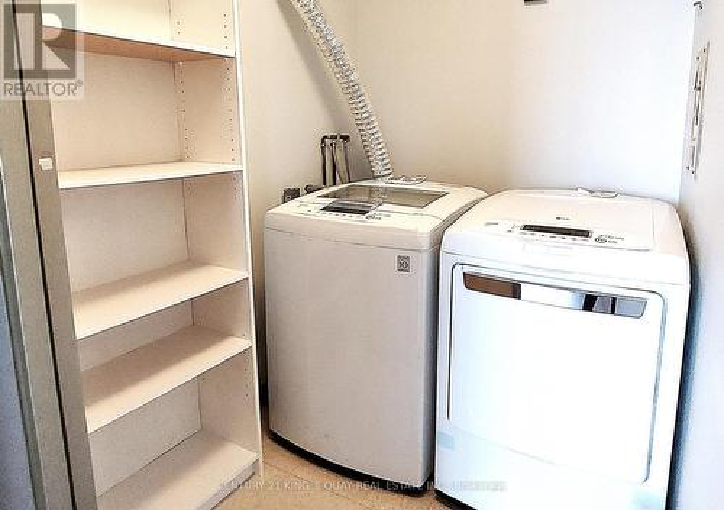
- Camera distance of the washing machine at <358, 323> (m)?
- ~2.548 meters
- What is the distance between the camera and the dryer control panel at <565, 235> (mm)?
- ~2244 millimeters
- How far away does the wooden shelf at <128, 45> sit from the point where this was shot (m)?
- ~2.154 meters
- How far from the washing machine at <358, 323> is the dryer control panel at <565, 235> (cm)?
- ~76.4 centimeters
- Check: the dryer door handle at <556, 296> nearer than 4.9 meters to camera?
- yes
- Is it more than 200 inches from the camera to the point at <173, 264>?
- no
